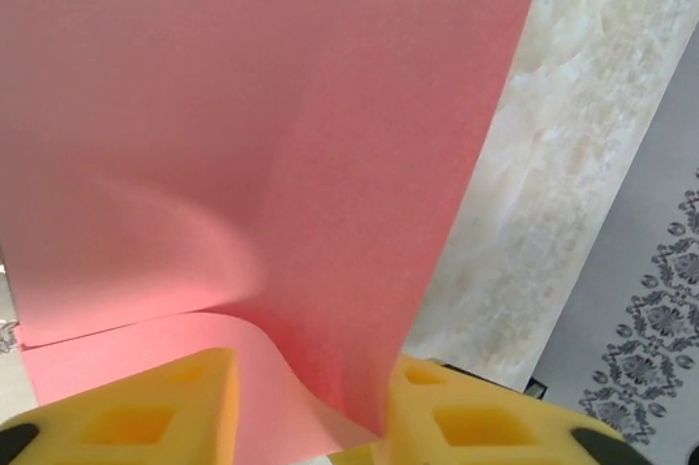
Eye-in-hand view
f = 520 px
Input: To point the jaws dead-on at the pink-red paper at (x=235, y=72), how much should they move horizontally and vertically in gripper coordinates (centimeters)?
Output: 1.4 cm to the left, 4.7 cm up.
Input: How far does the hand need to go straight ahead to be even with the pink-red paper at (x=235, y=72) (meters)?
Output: 0.036 m.
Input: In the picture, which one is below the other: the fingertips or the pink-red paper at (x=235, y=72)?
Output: The fingertips.
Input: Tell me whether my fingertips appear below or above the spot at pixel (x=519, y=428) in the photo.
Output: Above.
